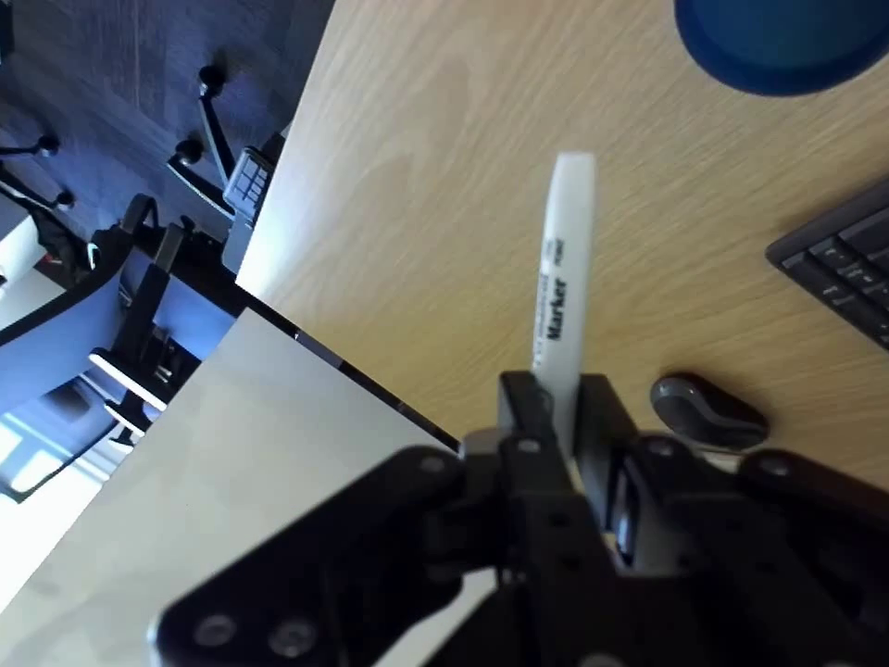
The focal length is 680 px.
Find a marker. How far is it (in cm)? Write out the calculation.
Pixel: (567, 287)
Edges: (552, 398), (575, 152)
Size in the image = √((575 - 552)² + (398 - 152)²) = 247 px
Physical size ≈ 5.7 cm
Distance = focal length · physical size / size in the image = 680 · 5.7 / 247 = 15.7 cm
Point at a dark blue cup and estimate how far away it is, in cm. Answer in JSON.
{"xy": [794, 42], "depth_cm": 25.6}
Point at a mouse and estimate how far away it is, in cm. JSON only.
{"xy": [706, 409], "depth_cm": 55.3}
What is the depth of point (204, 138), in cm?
207.6
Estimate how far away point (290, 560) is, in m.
0.10
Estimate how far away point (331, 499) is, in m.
0.11
